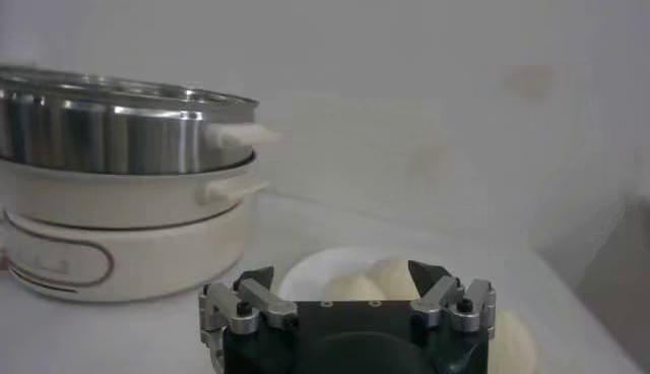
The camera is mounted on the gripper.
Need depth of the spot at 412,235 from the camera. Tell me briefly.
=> It's 69.0cm away.
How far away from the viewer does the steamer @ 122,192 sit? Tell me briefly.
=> It's 28.7cm away.
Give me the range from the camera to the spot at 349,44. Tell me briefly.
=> Its depth is about 65.9cm.
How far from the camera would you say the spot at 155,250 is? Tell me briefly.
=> Estimated at 31.7cm.
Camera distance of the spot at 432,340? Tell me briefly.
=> Approximately 13.9cm.
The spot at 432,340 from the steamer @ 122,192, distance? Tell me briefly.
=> Close to 27.3cm.
